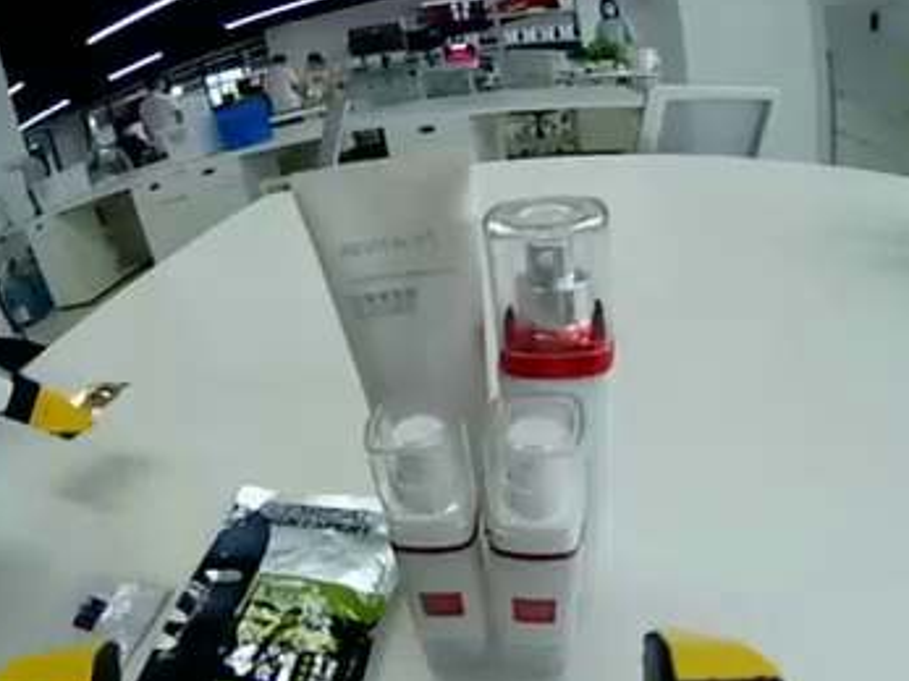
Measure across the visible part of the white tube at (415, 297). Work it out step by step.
True size ≈ 4.7 cm
Edges: (339, 307), (479, 289)
Size in the image = sqrt((479 - 339)^2 + (307 - 289)^2) = 141 px
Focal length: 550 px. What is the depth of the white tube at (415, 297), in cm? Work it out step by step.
Distance = focal length * true size / size in the image = 550 * 4.7 / 141 = 18.3 cm
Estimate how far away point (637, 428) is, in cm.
30.8
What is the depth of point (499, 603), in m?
0.17
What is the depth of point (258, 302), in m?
0.62
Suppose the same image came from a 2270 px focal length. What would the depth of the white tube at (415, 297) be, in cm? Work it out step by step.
Distance = focal length * true size / size in the image = 2270 * 4.7 / 141 = 75.7 cm
